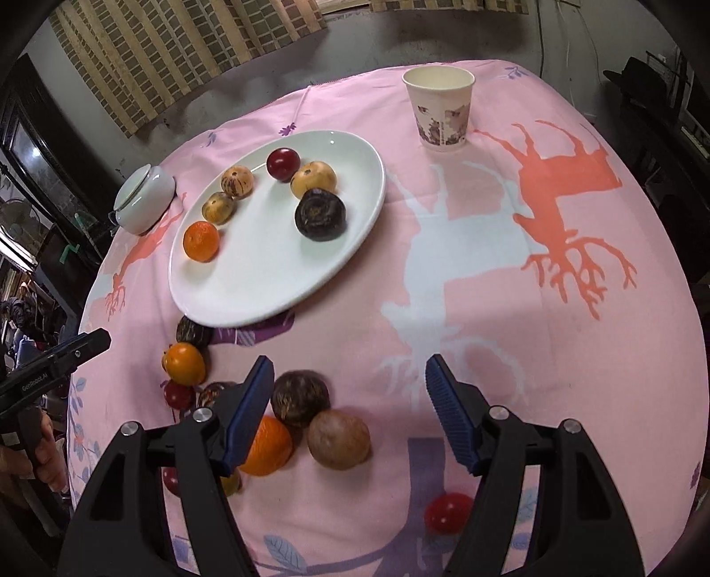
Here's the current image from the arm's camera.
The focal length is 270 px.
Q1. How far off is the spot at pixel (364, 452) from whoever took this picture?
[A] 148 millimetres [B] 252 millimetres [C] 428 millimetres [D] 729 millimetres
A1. A

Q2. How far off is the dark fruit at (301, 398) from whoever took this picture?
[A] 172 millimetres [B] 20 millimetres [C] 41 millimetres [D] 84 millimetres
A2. A

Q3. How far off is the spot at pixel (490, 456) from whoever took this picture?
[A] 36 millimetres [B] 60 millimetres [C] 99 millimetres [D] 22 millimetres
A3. B

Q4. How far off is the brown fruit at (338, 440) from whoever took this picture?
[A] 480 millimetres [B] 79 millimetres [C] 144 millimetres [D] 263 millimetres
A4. C

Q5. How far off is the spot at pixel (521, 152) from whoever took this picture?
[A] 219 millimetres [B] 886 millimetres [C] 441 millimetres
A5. A

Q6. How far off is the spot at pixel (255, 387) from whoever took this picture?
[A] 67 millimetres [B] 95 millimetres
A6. B

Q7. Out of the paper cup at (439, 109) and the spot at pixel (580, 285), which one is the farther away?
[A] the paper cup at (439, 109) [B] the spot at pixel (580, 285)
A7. A

